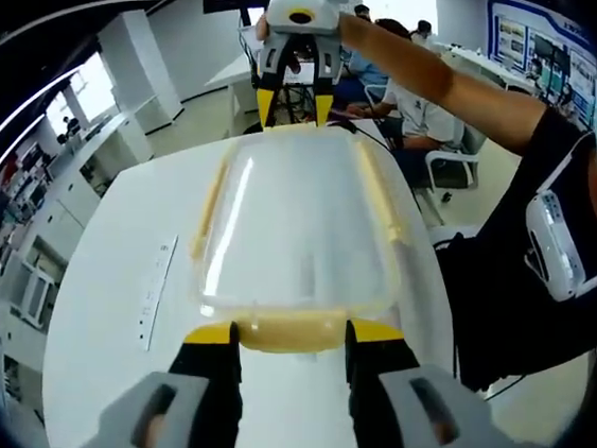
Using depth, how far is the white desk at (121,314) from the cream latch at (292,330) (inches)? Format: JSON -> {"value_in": 21.0}
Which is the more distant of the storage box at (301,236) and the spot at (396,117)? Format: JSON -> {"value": "spot at (396,117)"}
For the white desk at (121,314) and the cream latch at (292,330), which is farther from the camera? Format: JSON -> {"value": "white desk"}
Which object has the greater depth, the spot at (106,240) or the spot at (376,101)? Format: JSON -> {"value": "spot at (376,101)"}
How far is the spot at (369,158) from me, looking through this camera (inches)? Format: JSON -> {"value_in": 7.8}
